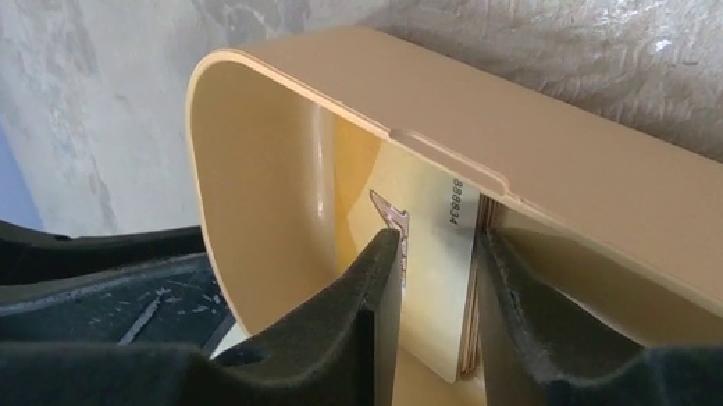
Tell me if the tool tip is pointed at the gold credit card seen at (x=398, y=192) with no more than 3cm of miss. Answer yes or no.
Yes

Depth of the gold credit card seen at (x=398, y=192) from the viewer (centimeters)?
16cm

